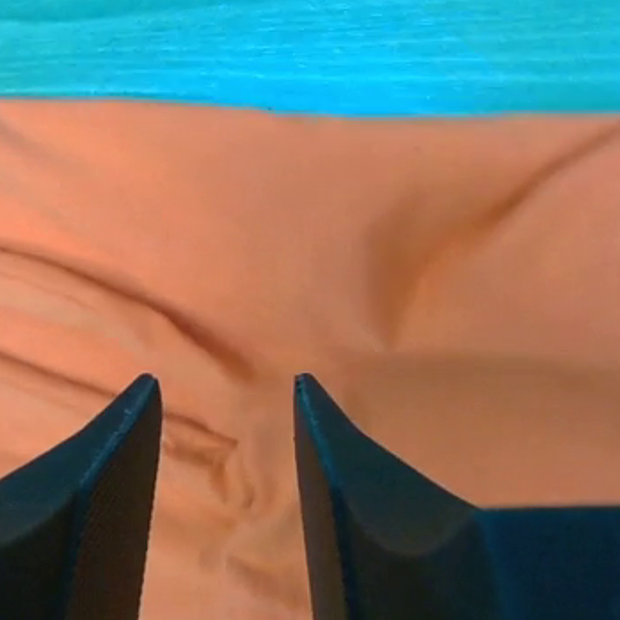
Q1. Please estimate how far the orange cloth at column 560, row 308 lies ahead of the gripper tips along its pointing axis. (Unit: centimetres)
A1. ~3.1 centimeters

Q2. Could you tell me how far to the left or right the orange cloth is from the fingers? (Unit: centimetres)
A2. right 8.5 centimeters

